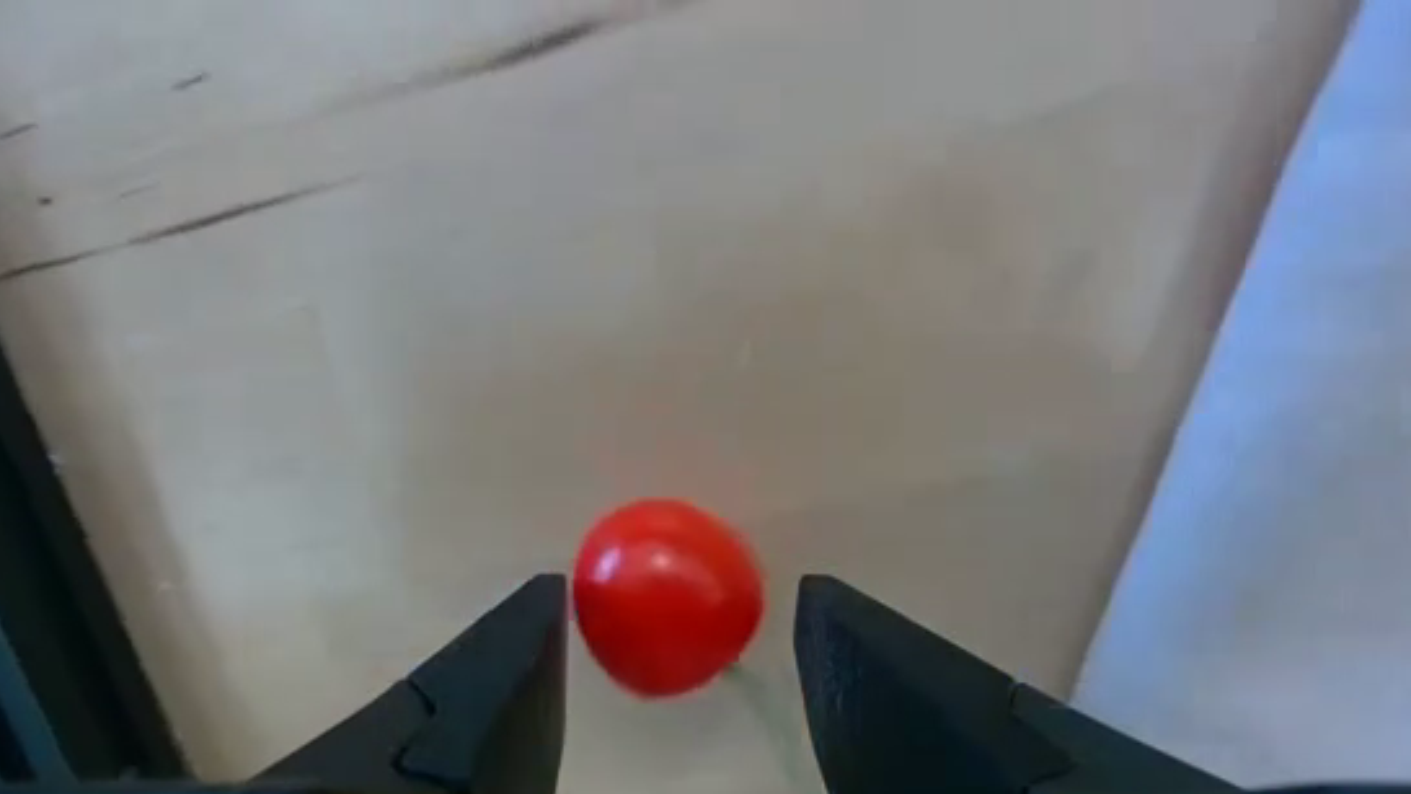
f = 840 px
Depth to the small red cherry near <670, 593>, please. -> Approx. 11 centimetres.
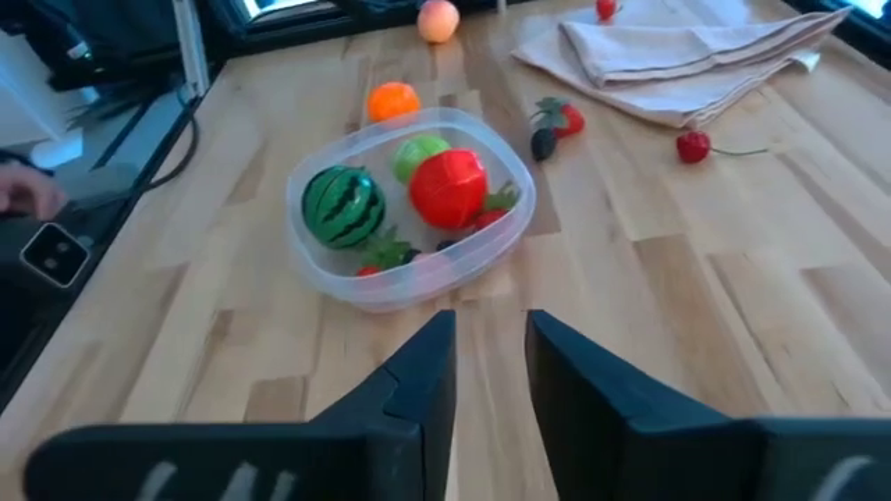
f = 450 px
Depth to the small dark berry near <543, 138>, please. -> Approx. 38 centimetres.
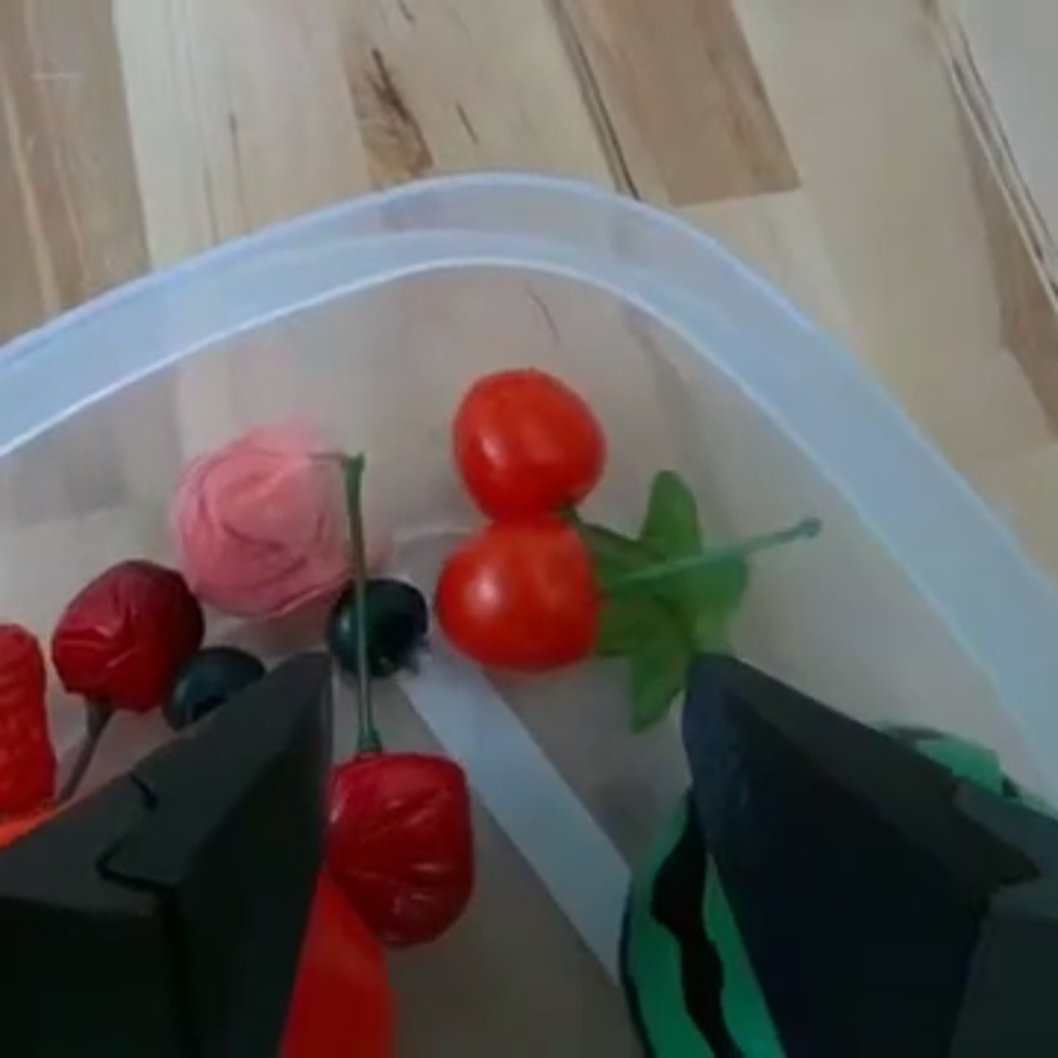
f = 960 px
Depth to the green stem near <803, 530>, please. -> Approx. 18 centimetres.
